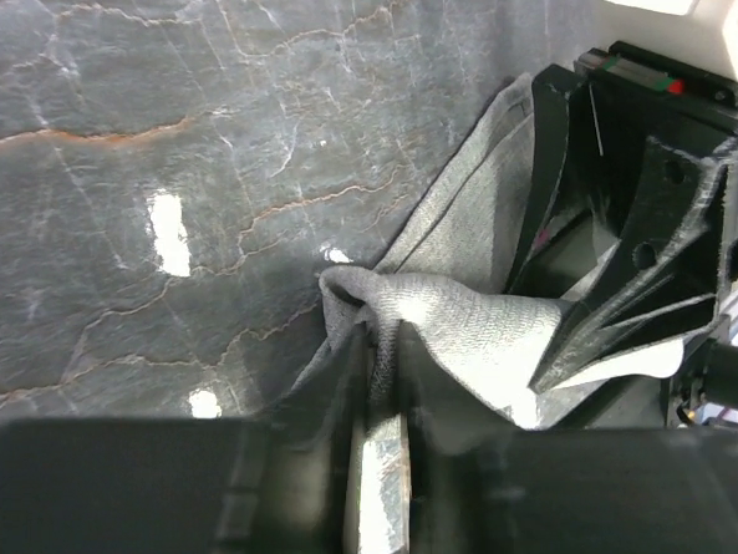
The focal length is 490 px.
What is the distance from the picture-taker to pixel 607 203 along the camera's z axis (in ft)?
0.692

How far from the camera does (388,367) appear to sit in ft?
0.467

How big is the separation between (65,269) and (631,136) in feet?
0.594

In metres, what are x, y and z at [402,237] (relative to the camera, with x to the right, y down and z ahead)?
(0.013, -0.016, 0.190)

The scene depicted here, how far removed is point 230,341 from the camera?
0.150 meters

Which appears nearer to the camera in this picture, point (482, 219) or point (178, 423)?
point (178, 423)

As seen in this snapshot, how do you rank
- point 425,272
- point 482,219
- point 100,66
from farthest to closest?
point 482,219, point 425,272, point 100,66

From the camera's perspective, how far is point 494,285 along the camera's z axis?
9.31 inches

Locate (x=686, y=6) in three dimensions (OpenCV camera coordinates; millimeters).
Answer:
(86, -73, 126)

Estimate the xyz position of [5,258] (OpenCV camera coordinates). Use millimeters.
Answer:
(-81, -4, 111)

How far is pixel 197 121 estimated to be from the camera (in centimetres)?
13.4

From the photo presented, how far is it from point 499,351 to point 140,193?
0.448ft

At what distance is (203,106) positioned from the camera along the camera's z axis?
0.442 ft

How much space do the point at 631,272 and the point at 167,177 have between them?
152 mm

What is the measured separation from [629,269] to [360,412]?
4.29 inches

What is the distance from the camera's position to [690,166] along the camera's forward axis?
0.133 metres

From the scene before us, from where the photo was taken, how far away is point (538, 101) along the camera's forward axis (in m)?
0.185

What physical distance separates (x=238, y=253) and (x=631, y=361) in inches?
7.29

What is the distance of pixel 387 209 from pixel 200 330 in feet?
0.264

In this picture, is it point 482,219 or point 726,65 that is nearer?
point 726,65

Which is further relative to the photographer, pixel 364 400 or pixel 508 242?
pixel 508 242

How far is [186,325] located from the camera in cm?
14.0

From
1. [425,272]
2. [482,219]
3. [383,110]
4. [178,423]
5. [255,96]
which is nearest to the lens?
[178,423]
